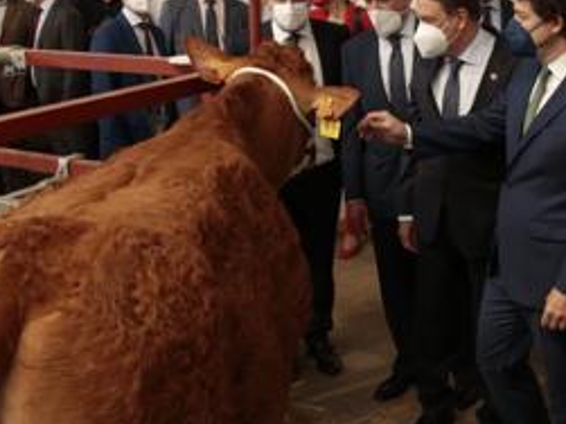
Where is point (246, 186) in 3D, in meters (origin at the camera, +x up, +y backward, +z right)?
(0.06, -2.38, -0.09)

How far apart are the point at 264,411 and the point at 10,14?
5.36 m

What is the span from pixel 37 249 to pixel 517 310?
75.2 inches

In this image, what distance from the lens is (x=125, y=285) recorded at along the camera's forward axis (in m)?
1.71

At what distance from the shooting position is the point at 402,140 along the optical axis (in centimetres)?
327

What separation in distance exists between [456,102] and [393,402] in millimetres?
1400

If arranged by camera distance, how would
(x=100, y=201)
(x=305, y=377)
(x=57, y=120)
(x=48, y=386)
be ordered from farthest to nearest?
(x=305, y=377) → (x=57, y=120) → (x=100, y=201) → (x=48, y=386)

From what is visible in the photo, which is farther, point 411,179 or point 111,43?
point 111,43

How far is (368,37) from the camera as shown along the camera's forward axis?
395 centimetres

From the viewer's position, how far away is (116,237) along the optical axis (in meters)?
1.78

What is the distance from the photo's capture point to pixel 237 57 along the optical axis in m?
3.23

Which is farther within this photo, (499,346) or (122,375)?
(499,346)

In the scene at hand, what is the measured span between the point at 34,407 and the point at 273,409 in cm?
99

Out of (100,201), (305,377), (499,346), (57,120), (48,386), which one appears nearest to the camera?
(48,386)

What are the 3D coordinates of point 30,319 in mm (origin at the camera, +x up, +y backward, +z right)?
(-175, -1608, -408)

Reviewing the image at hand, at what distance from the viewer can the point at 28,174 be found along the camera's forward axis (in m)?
4.74

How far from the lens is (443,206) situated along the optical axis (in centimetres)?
354

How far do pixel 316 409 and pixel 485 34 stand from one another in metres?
1.73

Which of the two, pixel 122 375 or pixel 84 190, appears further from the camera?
pixel 84 190

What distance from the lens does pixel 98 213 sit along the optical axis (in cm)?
191

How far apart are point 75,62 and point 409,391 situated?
197 centimetres

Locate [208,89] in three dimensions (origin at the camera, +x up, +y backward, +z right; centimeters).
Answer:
(42, -331, -25)

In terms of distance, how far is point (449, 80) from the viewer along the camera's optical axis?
348 cm
